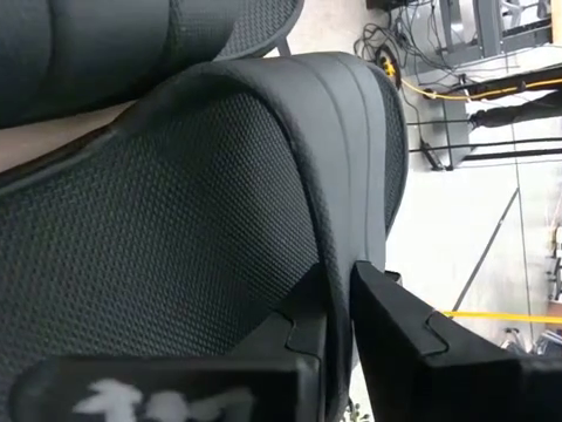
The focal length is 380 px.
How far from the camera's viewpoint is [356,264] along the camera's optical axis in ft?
0.328

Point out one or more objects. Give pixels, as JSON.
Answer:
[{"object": "black slide", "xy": [160, 201]}]

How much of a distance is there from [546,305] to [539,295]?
451 millimetres

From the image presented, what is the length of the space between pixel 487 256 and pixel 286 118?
390.0cm

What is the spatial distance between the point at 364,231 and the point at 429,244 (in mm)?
2695

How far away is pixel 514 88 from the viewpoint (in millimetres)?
2211

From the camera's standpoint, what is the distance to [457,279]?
2.968 meters

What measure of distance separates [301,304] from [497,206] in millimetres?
4201

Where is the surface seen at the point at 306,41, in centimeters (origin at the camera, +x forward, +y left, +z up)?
(165.9, -11.3, 74.5)

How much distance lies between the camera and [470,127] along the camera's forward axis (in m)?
2.692

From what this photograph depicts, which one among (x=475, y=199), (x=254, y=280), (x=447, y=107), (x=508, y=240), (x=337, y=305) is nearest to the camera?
(x=337, y=305)

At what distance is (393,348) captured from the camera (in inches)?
2.63

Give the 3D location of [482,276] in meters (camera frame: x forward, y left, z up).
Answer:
(3.337, -1.850, -0.596)

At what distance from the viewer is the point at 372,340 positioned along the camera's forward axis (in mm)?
80

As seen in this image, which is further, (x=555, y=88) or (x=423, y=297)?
(x=423, y=297)

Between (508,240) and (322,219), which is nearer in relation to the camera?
(322,219)

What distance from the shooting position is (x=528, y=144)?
2.758m

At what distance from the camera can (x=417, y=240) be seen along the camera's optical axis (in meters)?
2.465
